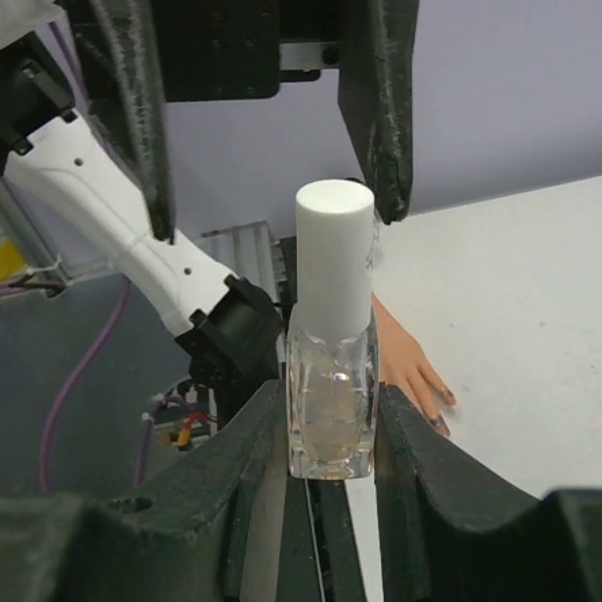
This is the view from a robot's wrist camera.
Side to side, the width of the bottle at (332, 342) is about two centimetres.
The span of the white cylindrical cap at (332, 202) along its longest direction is three centimetres.
